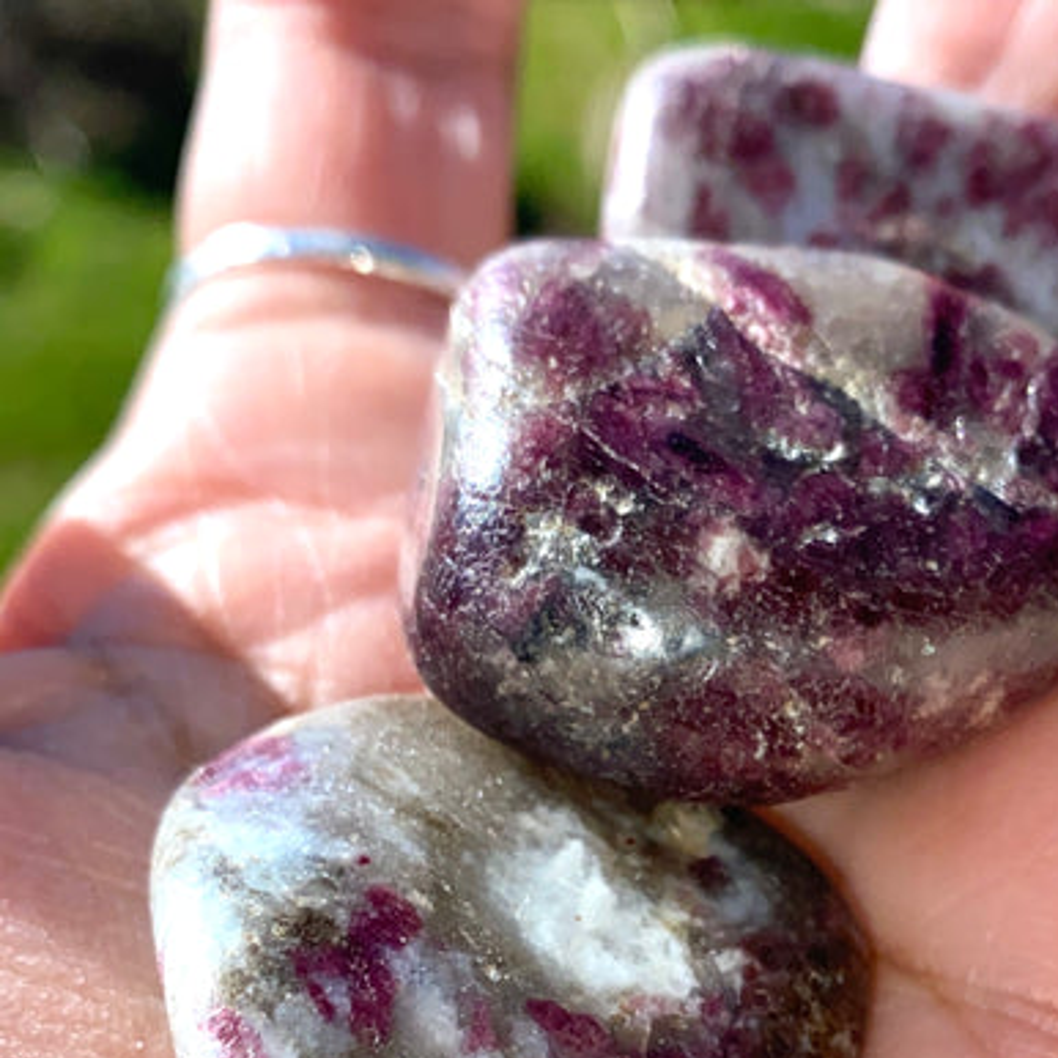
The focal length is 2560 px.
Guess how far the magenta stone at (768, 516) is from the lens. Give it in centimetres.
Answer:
That's 13.3 centimetres.
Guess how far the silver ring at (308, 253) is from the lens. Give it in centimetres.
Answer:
That's 18.2 centimetres.
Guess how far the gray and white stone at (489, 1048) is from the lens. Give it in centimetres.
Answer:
That's 12.8 centimetres.
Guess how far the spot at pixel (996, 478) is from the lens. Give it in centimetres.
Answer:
That's 13.7 centimetres.
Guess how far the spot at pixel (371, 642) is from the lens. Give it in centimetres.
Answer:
That's 15.7 centimetres.
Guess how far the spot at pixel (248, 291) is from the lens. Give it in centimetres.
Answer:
That's 18.0 centimetres.
